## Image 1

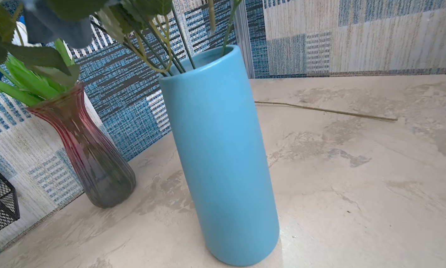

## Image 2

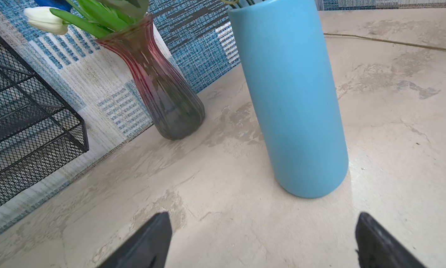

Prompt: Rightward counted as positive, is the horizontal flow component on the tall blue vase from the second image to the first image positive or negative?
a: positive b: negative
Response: b: negative

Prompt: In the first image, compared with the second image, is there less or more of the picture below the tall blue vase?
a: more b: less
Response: b: less

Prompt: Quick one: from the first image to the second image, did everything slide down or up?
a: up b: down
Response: a: up

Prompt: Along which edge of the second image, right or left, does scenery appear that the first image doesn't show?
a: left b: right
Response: a: left

